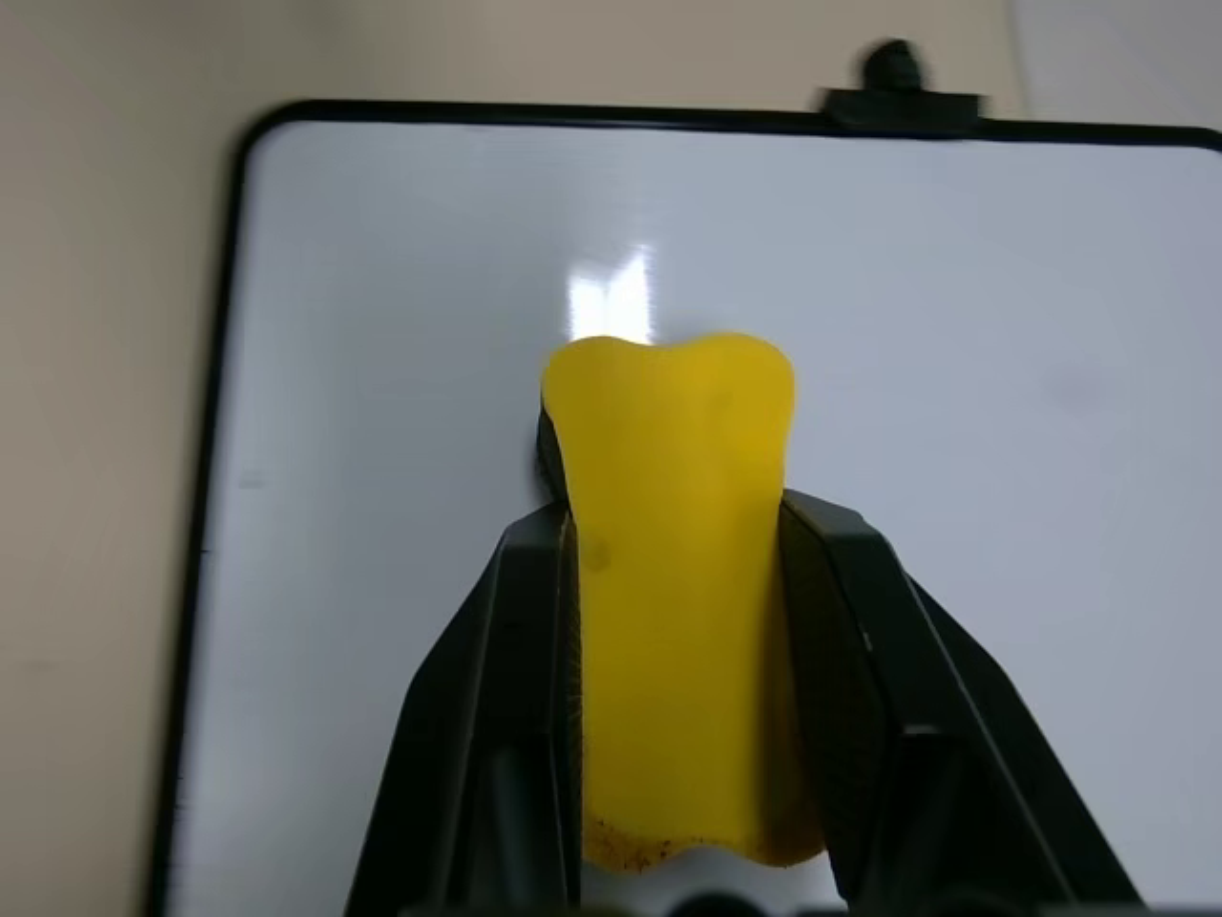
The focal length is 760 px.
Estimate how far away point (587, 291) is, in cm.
13.3
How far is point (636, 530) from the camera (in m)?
0.093
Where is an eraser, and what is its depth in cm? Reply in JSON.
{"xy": [673, 612], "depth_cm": 9.0}
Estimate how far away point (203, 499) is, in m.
0.118
